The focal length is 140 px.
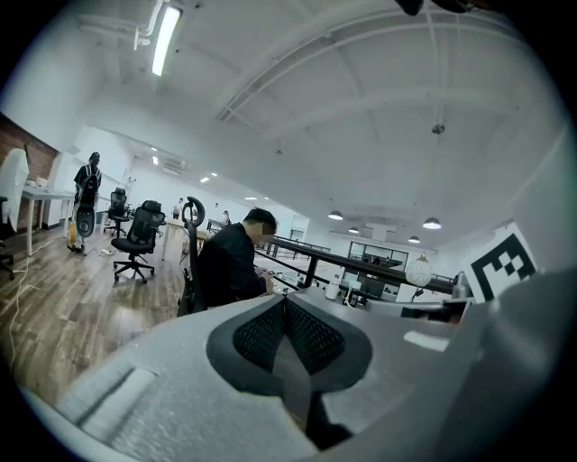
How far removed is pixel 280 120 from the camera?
2612 mm

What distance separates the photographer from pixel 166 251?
93.01 inches

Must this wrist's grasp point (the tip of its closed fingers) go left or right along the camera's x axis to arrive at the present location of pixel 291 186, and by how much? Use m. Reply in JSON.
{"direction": "right", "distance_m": 0.195}

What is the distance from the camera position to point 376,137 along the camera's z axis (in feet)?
7.73

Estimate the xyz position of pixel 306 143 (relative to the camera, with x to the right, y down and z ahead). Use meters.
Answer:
(0.538, -2.265, 3.214)

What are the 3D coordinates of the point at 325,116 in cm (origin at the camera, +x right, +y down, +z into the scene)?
(80.0, -228.4, 225.2)

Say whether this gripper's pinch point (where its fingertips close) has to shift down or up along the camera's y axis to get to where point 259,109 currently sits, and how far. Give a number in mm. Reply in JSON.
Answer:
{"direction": "up", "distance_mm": 2642}

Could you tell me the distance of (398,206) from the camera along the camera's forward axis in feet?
14.35

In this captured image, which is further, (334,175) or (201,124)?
(334,175)

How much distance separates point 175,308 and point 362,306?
1.80 m

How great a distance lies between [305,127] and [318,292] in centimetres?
336.7

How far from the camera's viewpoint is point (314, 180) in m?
4.83

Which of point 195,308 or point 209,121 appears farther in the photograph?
point 209,121

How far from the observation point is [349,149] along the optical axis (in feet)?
9.77

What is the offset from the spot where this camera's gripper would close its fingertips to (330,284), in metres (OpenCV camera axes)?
(0.280, 0.304, 0.709)

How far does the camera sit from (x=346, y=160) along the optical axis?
337.9 centimetres

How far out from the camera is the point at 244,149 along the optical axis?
10.390ft

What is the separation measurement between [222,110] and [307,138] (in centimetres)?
213.0

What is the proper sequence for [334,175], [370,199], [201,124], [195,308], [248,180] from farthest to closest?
[370,199]
[334,175]
[248,180]
[201,124]
[195,308]

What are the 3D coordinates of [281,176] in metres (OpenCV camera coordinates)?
(-0.121, -1.657, 4.111)

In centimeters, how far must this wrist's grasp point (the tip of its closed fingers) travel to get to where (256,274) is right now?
67.3

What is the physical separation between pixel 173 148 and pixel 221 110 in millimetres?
1331

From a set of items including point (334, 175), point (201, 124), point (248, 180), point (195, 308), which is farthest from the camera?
point (334, 175)

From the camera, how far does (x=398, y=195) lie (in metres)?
3.83

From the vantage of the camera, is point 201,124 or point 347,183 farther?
point 347,183

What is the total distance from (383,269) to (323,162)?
3.77 meters

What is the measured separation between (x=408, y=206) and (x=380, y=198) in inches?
45.75
